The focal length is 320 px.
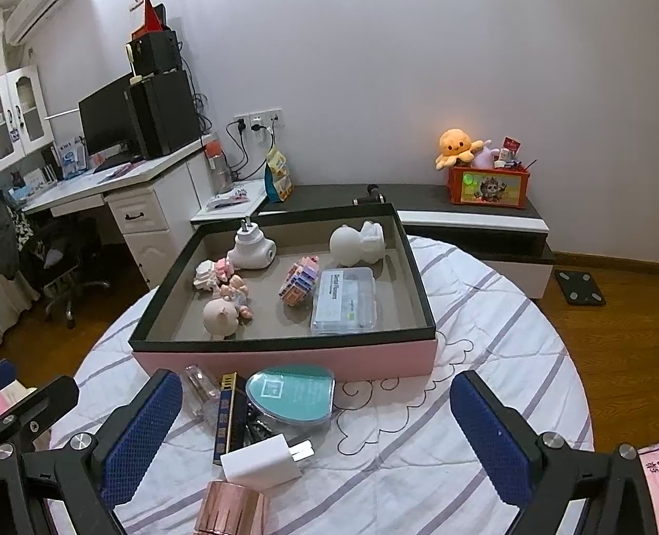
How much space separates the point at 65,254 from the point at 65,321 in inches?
17.76

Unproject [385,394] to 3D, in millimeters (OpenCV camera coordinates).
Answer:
(49, 108, 256)

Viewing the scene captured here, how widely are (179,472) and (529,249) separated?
128.7 cm

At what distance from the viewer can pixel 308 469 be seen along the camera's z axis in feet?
0.679

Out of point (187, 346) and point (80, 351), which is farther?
point (80, 351)

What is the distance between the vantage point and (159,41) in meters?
0.983

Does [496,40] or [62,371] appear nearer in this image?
[496,40]

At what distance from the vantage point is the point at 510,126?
1153mm

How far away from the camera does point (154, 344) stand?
0.838ft

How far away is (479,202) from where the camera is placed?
3.869 ft

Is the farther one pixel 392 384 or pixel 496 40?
pixel 496 40

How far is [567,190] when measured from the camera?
1225mm

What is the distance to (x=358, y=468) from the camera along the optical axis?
0.669 ft

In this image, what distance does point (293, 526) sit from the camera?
0.551ft

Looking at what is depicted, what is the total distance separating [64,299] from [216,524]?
2181mm

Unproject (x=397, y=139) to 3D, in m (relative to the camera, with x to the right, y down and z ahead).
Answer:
(0.302, -0.564, 1.318)

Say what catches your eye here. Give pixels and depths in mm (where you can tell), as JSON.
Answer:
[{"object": "teal heart-shaped case", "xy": [291, 394], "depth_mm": 232}, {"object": "rose-gold cylinder", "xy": [231, 513], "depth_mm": 149}, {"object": "orange plush", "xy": [458, 147], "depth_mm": 1113}, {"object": "white charger plug", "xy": [263, 461], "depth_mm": 183}, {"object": "clear case", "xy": [345, 301]}]

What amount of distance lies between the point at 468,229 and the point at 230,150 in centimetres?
115.2
